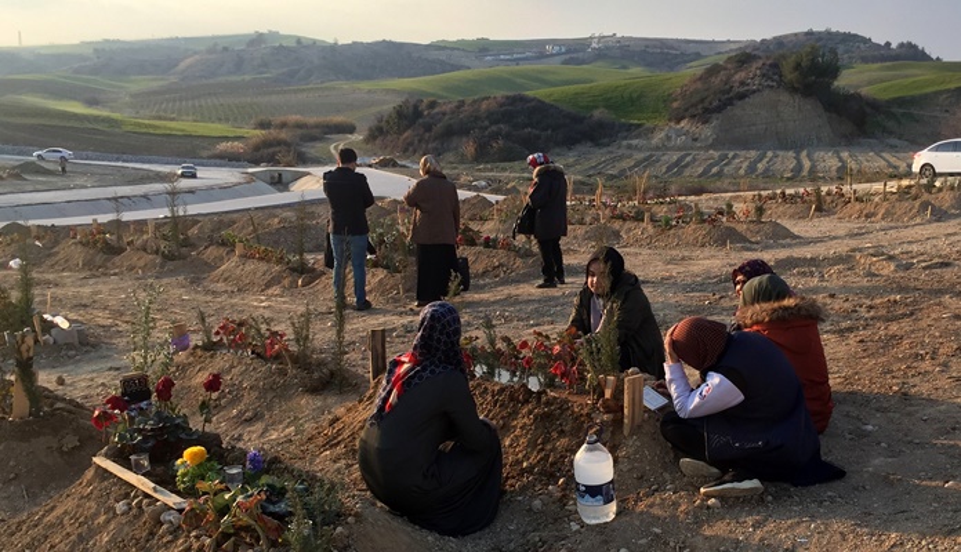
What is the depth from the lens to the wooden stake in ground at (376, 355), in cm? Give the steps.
Edge pixels: (376, 328), (378, 379)
Real span across the view ~ 34.7 cm
Span in pixels = sqrt((378 - 376)**2 + (379 - 328)**2) = 51 px
Focal length ~ 940 px
Depth = focal length * real span / span in pixels = 940 * 34.7 / 51 = 639.6 cm
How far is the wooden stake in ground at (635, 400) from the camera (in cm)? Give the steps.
Edge pixels: (632, 373), (630, 434)
Real span across the view ~ 32.7 cm
Span in pixels = sqrt((632 - 630)**2 + (434 - 373)**2) = 61 px
Depth = focal length * real span / span in pixels = 940 * 32.7 / 61 = 503.9 cm
